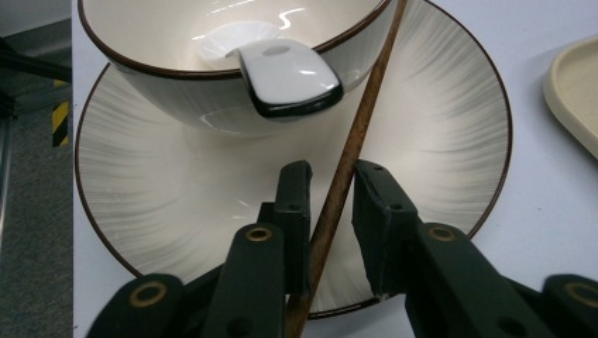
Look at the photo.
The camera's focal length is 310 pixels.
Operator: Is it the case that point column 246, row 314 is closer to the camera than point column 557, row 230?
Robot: Yes.
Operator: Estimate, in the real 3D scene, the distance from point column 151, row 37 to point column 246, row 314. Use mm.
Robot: 126 mm.
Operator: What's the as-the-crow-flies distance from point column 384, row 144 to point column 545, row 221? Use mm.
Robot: 74 mm.
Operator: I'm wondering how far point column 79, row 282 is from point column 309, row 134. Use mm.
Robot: 122 mm.
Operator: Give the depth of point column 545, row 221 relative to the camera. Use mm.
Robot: 129 mm.
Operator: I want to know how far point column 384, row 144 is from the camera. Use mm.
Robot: 145 mm.
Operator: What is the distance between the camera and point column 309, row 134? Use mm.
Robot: 149 mm.
